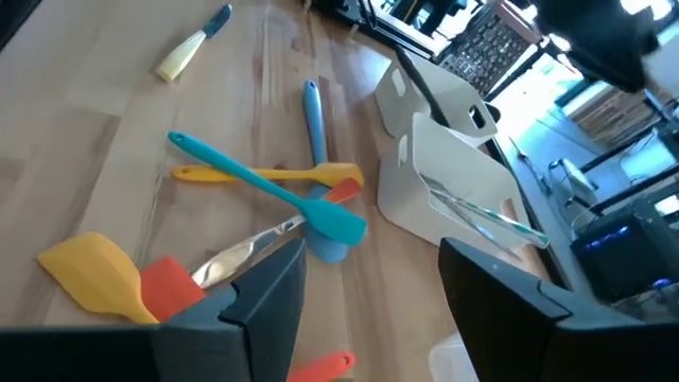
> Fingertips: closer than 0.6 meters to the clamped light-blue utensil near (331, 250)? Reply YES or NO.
YES.
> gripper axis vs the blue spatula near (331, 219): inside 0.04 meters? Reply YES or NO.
NO.
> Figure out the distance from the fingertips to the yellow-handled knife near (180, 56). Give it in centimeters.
37.6 centimeters.
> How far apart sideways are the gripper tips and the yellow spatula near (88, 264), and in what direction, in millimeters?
185 millimeters left.
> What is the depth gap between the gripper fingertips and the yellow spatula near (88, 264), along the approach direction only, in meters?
0.102 meters.
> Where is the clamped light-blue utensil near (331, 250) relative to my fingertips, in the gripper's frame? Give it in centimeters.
2.6 centimeters left, 12.3 centimeters down and 20.7 centimeters forward.
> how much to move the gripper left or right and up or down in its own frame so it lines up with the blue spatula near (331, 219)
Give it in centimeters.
2.5 centimeters left and 9.1 centimeters down.
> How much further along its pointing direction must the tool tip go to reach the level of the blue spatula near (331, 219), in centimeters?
21.5 centimeters.
